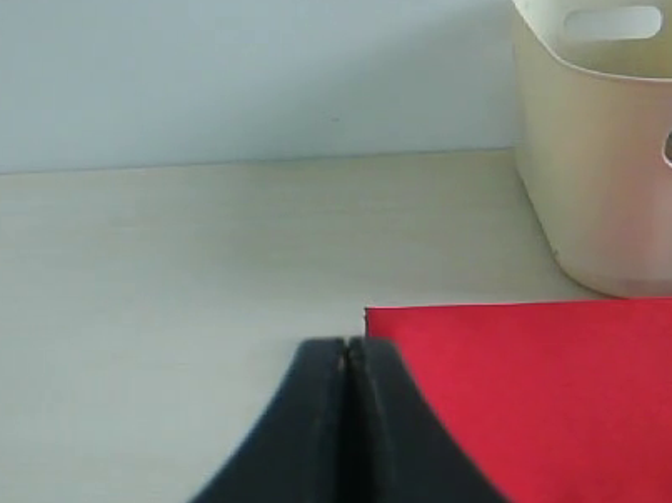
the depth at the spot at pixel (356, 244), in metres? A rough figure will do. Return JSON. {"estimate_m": 0.56}
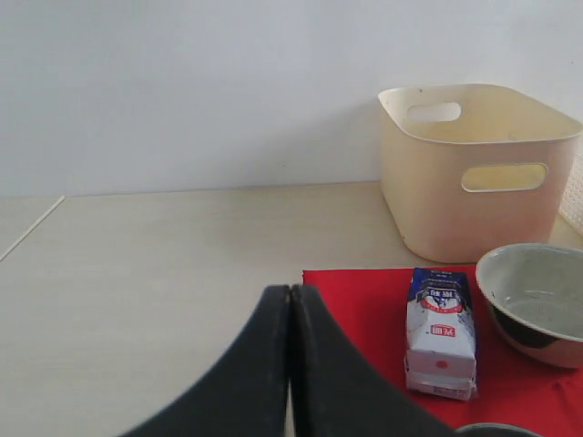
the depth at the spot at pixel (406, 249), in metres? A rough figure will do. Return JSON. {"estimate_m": 0.54}
